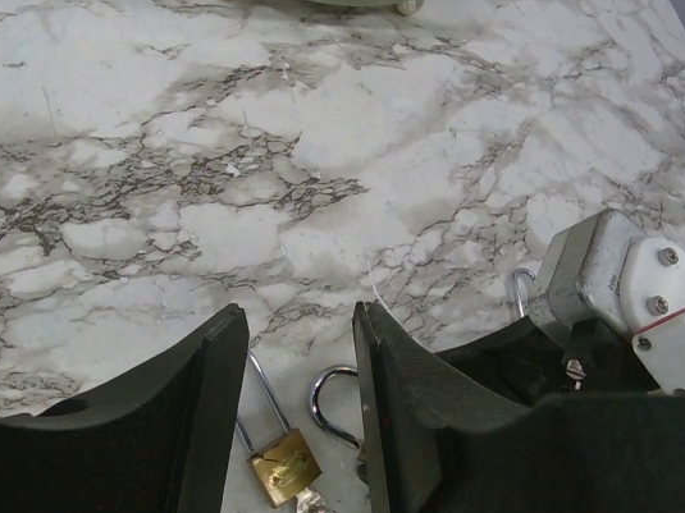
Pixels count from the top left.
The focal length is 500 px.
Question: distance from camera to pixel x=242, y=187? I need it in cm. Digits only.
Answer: 29.8

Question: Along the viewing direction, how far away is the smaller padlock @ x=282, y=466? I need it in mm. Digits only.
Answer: 245

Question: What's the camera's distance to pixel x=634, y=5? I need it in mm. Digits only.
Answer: 609

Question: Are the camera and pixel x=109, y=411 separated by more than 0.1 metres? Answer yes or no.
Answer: No.

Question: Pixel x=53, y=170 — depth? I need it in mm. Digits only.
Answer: 253

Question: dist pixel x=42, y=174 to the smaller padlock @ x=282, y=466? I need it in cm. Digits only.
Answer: 19.1

